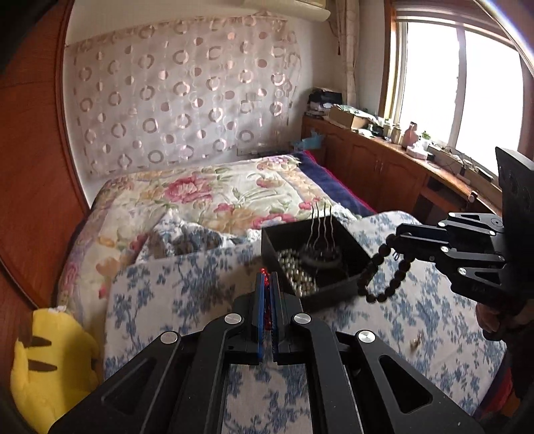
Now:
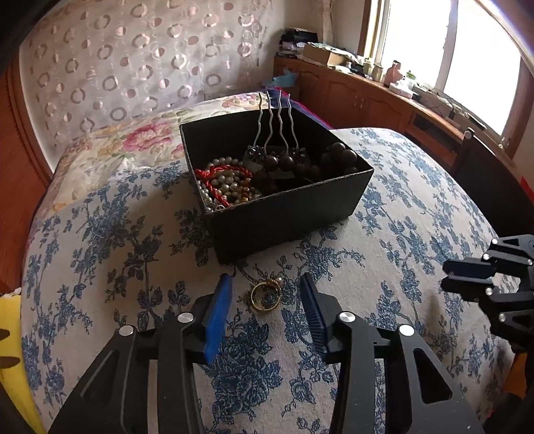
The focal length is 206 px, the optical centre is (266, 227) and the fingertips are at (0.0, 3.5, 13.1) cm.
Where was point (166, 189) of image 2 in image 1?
[247, 267]
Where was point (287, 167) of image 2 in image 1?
[328, 263]
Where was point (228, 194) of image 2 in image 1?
[292, 278]
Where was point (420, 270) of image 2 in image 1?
[405, 323]
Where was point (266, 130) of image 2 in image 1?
[316, 233]
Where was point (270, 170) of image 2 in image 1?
[317, 262]
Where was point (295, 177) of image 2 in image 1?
[332, 267]
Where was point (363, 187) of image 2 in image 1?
[375, 271]
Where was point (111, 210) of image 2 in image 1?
[204, 275]
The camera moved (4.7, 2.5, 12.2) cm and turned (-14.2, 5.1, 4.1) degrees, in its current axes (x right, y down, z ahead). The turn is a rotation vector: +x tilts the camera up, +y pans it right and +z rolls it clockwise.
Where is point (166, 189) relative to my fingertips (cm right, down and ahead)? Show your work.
Same point in image 1: (247, 267)
Lens distortion: too large to triangulate
Depth: about 19.0 cm
Right of the camera: about -10.2 cm
Down from the camera: about -3.9 cm
From the fingertips = (right, down, depth) - fingertips = (-10.2, -3.9, 19.0) - (0.0, 3.5, 13.1) = (-10.2, -7.4, 5.9) cm
Is that point where the fingertips would close? no
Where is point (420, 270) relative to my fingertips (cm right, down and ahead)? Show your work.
Same point in image 1: (405, 323)
Lens distortion: too large to triangulate
Depth: about 14.8 cm
Right of the camera: about 14.2 cm
Down from the camera: about 4.0 cm
From the fingertips = (right, down, depth) - fingertips = (14.2, 4.0, 14.8) - (0.0, 3.5, 13.1) = (14.2, 0.5, 1.7) cm
Is that point where the fingertips would close? no
